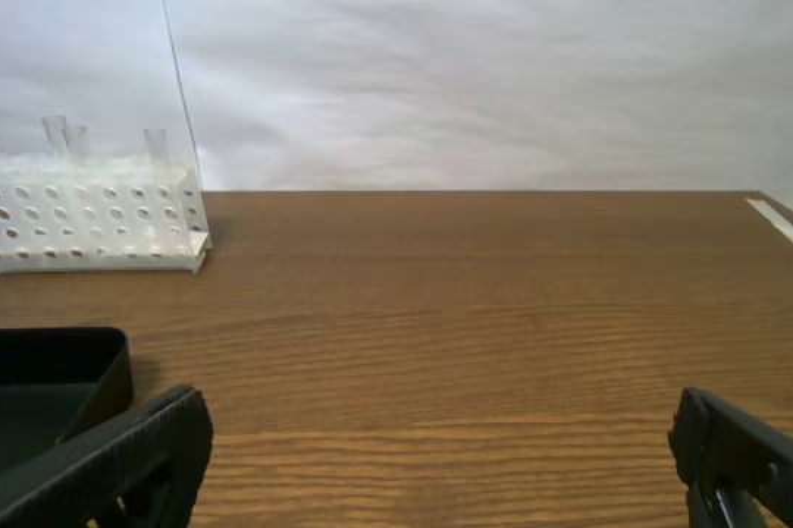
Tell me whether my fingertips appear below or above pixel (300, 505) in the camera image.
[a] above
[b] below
[a]
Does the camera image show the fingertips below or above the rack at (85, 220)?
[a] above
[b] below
[b]
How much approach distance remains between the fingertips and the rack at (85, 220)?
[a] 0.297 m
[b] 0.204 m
[a]
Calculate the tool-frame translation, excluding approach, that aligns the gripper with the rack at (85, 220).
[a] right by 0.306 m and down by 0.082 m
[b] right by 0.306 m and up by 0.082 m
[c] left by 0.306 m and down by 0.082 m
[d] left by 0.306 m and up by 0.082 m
[c]
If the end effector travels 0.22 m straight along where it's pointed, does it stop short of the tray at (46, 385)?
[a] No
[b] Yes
[a]
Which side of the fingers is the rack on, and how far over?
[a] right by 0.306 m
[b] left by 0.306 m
[b]
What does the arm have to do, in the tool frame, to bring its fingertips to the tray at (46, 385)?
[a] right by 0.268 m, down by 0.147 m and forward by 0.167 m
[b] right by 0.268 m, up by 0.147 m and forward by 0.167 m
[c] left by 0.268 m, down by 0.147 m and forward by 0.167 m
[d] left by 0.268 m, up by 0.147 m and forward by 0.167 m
[c]
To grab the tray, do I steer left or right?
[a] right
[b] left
[b]
